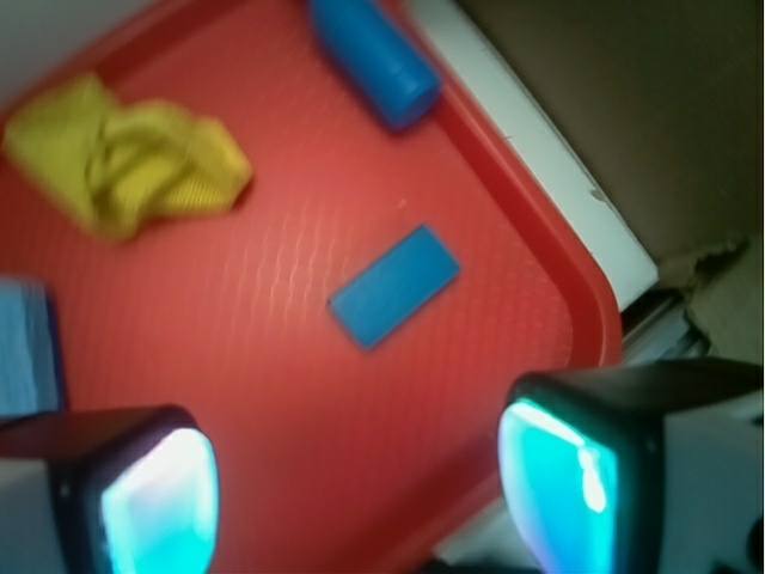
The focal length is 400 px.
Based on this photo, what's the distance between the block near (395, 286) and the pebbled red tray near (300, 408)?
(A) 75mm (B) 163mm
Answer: A
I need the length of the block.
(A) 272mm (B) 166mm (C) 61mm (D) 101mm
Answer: C
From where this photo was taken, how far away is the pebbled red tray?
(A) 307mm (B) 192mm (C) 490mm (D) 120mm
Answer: B
